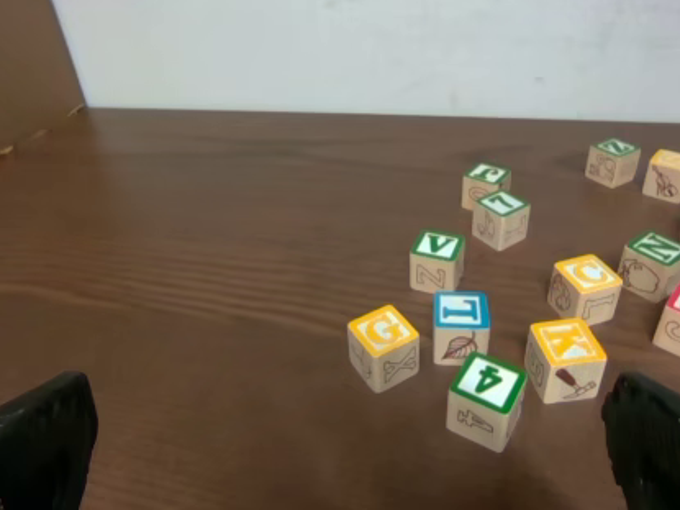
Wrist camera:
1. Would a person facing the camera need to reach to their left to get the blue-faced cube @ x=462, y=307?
Yes
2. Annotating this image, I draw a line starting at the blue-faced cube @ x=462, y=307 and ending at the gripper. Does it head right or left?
Left
